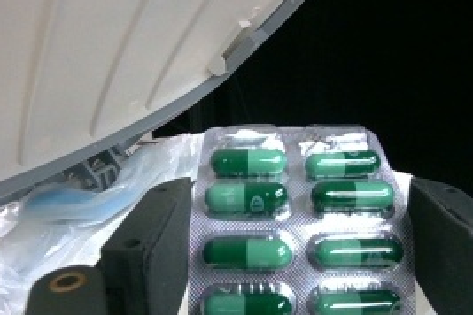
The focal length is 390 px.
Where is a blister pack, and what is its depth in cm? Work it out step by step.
Pixel: (302, 271)
Opposite edges: (190, 257), (411, 257)
Span in the image = 411 - 190 = 221 px
Actual span ≈ 5.2 cm
Depth = focal length · actual span / span in the image = 390 · 5.2 / 221 = 9.2 cm
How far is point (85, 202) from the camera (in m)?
0.171
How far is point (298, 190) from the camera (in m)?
0.097
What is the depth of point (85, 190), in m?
0.176
